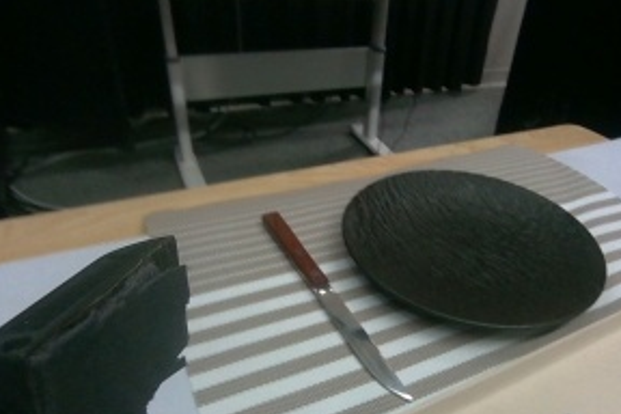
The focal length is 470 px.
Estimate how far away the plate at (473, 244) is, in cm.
35.6
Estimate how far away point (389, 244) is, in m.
0.37
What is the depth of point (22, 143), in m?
1.75
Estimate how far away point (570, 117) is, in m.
1.40
